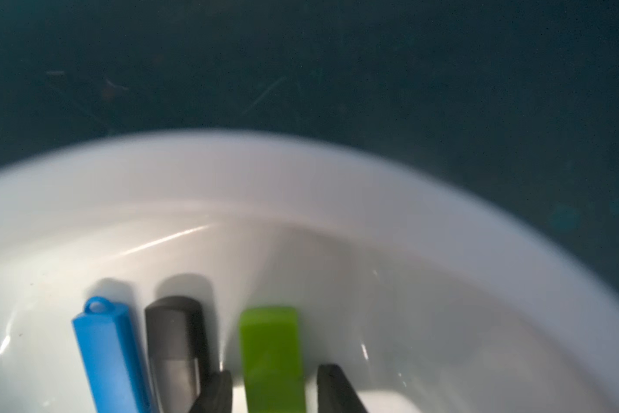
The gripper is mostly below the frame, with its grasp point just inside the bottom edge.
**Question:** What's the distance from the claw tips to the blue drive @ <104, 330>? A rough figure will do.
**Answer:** 2 in

